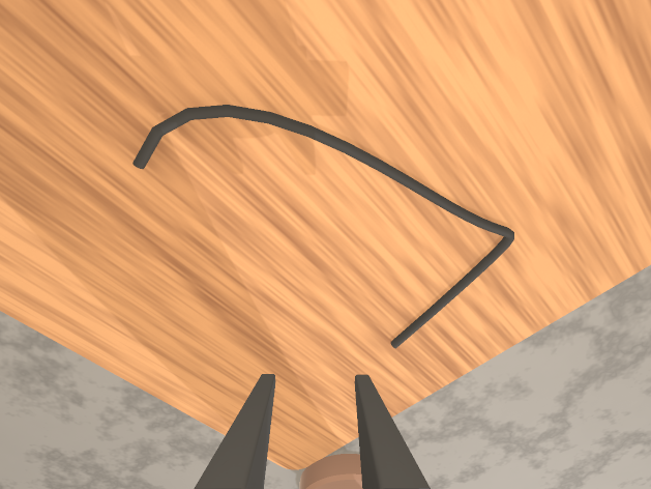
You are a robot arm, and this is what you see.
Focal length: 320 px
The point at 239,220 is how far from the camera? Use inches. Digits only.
7.6
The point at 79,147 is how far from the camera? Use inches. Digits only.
6.8
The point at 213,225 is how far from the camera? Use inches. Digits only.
7.6
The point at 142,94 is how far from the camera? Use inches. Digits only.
6.3
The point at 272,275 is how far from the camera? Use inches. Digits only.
8.3
